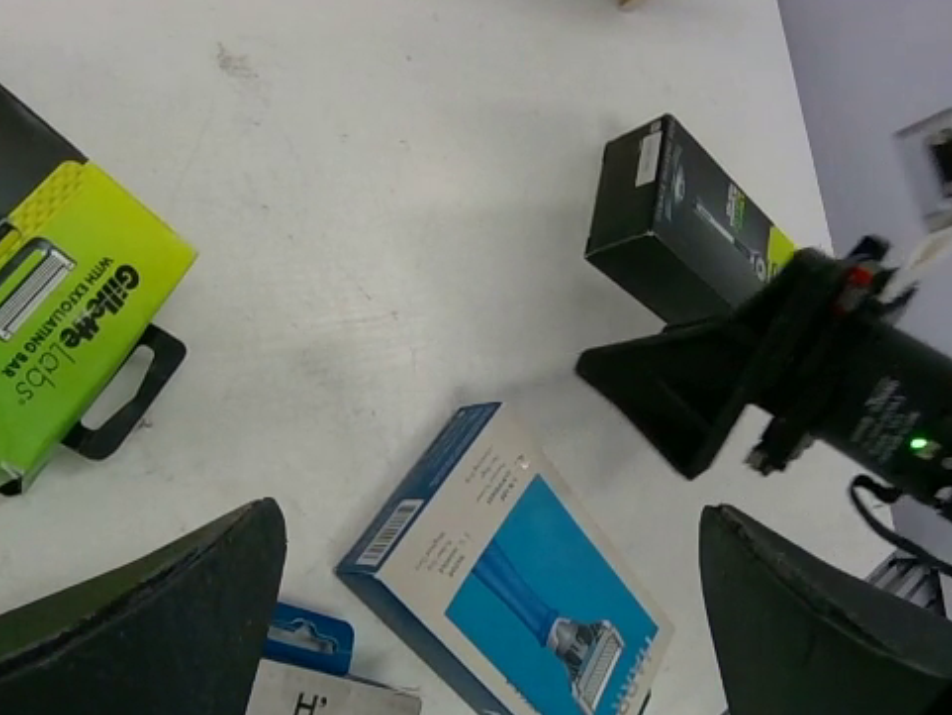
Input: Can you tell whether the bright blue pack at (481, 561) is broader than 20 centimetres? (yes/no)
Output: No.
Input: Depth reading at the bright blue pack at (481, 561) in cm?
Output: ~37.3 centimetres.
